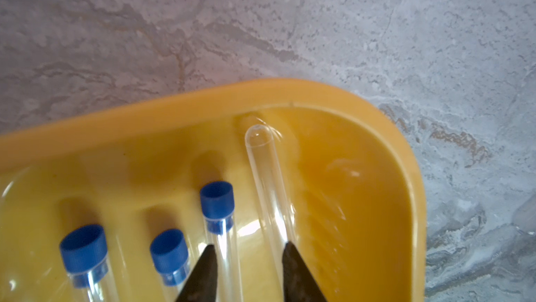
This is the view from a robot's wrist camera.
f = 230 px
Horizontal and vertical move so the jaws point at the yellow tray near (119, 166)?
Left 0.057 m, up 0.026 m
Horizontal and vertical move so the jaws point at the tube near (82, 246)?
Left 0.067 m, up 0.005 m
At what distance from the camera does the yellow tray appear?
Around 0.102 m
my fingertips and the blue cap near (168, 248): how far apart?
Around 0.038 m
